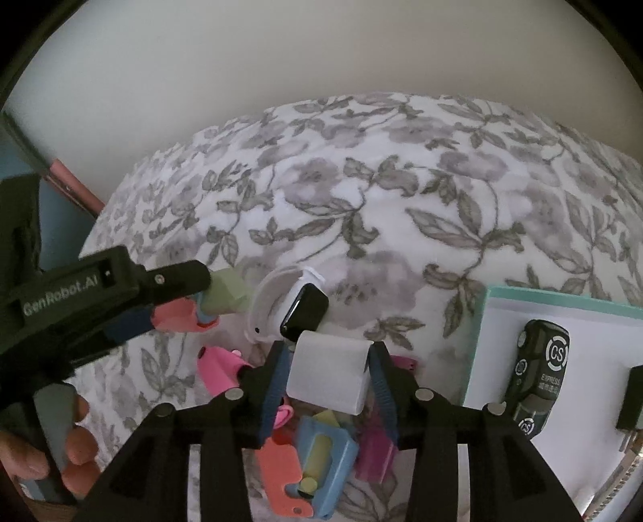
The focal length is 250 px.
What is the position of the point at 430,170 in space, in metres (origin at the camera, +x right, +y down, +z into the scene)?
(0.089, -0.096, 0.182)

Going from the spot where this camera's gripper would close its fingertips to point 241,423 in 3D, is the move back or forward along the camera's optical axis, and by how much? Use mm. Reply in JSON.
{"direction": "back", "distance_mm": 62}

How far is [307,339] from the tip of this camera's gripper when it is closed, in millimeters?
13

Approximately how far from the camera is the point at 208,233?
237 mm

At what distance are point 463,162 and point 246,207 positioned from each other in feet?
0.71

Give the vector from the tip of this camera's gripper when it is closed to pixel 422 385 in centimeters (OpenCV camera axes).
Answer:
(5.6, 2.5, 0.2)

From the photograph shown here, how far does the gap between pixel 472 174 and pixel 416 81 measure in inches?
8.51

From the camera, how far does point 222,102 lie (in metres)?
0.36

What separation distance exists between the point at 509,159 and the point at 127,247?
53.1 centimetres

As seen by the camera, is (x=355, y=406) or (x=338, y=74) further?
(x=338, y=74)

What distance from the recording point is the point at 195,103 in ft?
1.19

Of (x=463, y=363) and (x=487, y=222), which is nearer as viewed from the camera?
(x=463, y=363)

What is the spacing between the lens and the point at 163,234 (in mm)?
276

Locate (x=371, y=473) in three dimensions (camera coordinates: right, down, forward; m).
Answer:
(0.026, 0.110, 0.110)

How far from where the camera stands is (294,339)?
0.15m

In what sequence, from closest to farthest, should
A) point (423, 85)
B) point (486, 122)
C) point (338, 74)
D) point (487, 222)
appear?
1. point (487, 222)
2. point (486, 122)
3. point (423, 85)
4. point (338, 74)

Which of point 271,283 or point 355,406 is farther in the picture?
point 271,283

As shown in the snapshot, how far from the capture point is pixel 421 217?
17.2 cm

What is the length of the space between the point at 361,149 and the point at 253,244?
0.471 feet

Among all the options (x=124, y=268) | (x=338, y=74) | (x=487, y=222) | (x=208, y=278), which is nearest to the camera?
(x=124, y=268)

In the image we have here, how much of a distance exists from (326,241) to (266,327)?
0.08m

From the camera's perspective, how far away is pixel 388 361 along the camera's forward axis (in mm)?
98

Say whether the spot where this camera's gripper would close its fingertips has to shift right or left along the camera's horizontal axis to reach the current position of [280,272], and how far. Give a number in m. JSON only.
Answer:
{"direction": "left", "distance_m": 0.033}

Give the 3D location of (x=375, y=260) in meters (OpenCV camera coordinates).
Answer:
(0.035, -0.016, 0.171)

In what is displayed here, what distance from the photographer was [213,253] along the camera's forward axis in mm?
224

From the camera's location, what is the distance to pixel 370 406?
13.4cm

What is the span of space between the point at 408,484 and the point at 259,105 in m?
0.54
